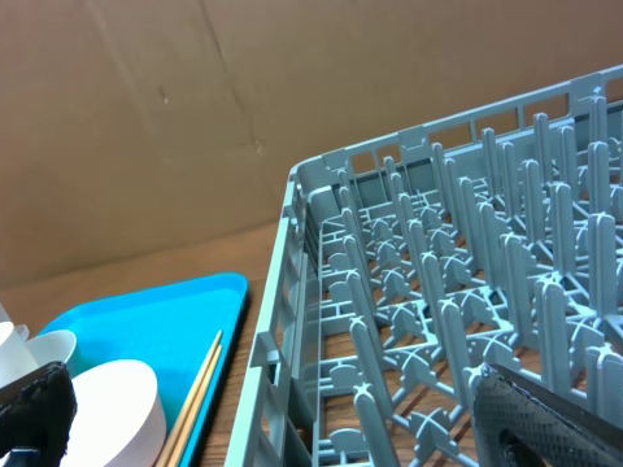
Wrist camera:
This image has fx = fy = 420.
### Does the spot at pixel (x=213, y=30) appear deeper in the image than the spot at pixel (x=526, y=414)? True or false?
True

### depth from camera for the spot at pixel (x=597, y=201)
14.6 inches

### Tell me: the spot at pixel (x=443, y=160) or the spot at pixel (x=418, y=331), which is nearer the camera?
The spot at pixel (x=418, y=331)

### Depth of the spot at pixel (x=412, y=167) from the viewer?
20.2 inches

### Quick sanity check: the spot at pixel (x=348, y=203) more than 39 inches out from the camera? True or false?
False

